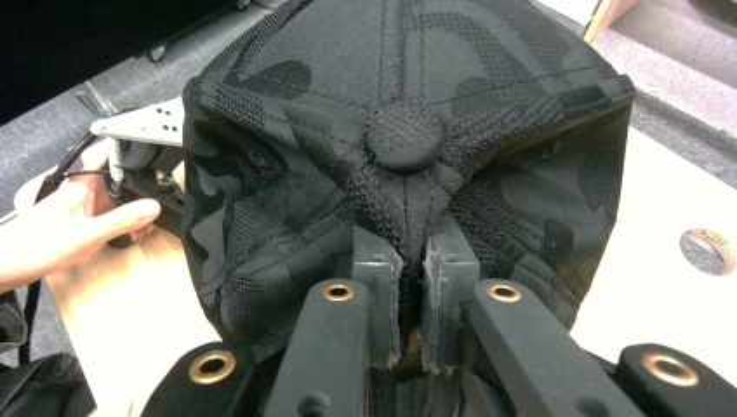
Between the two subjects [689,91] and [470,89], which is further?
[689,91]

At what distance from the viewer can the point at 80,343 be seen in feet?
1.143

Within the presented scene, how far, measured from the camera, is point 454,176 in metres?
0.103

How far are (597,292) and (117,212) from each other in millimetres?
428

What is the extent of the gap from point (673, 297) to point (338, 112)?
383mm

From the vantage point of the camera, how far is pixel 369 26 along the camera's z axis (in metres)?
0.121

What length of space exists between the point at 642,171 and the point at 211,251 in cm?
44.7

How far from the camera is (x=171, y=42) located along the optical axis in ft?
4.930

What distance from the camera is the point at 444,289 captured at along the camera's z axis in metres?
0.084

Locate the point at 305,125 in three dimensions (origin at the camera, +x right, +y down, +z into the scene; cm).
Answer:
(-1.8, -2.4, 10.8)

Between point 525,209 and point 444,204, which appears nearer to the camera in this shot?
point 444,204

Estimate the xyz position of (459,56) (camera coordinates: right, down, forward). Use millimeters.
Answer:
(28, -47, 117)

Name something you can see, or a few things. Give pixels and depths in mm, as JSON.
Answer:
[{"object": "round button", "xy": [404, 134], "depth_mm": 99}]

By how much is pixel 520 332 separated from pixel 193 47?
5.633ft

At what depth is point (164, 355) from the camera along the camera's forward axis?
0.341m

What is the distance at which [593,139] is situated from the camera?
5.05 inches

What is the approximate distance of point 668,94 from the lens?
1.233m

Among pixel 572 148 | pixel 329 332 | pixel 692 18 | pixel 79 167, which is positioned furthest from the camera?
pixel 692 18
